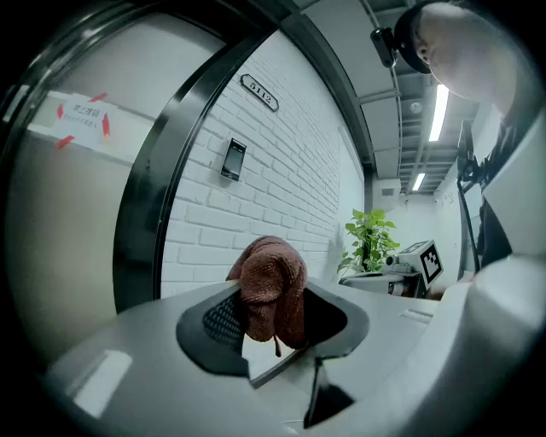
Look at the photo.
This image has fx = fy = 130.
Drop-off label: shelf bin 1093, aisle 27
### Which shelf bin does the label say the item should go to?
Shelf bin 1093

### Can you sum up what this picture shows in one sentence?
A fisheye view of an indoor corridor shows a gripper with a bunched brown cloth, in front of a white brick wall, a door with a taped notice and a leafy green plant.

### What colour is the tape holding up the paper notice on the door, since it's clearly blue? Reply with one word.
Red

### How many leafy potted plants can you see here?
There is one leafy plant.

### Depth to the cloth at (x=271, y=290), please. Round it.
Around 8 centimeters

